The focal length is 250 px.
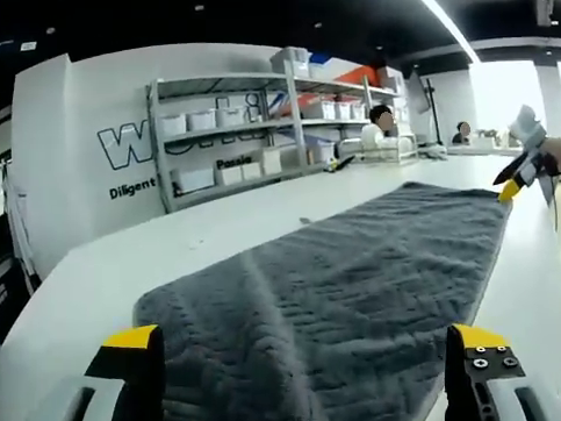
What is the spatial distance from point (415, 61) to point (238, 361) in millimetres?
6411

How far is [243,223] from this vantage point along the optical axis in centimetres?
60.3

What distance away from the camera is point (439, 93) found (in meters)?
4.805

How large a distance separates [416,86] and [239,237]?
2.237m

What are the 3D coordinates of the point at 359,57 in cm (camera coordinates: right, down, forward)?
(150.1, -310.0, 407.6)

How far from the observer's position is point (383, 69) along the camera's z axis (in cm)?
450.6

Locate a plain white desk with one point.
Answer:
[78, 280]

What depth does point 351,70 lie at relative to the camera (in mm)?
4211

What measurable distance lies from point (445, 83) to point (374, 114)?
459.2 cm

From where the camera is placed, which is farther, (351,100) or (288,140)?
(351,100)

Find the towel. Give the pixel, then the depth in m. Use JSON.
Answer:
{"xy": [333, 294], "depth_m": 0.233}

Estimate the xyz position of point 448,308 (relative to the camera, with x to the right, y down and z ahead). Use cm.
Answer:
(14.5, 8.5, 16.5)

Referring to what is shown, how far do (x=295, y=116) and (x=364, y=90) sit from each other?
1657mm

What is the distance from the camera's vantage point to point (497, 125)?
3.761 meters

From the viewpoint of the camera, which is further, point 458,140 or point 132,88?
point 458,140

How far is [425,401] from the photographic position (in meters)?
0.093

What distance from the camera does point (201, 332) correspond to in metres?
0.208

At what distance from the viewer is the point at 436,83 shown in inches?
188.95

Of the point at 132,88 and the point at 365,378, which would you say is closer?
the point at 365,378
